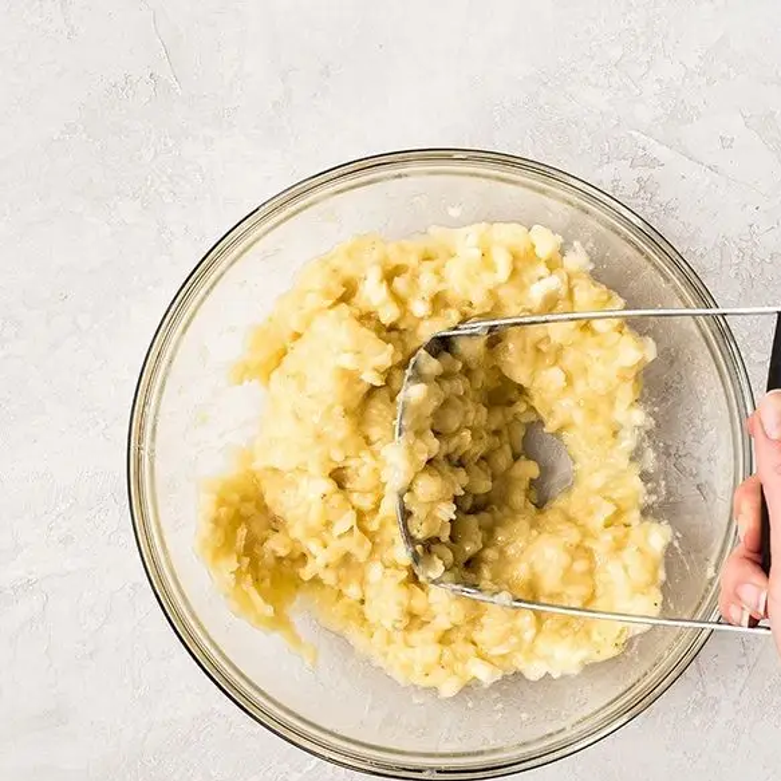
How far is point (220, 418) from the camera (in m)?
0.656
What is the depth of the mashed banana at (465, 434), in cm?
64.4
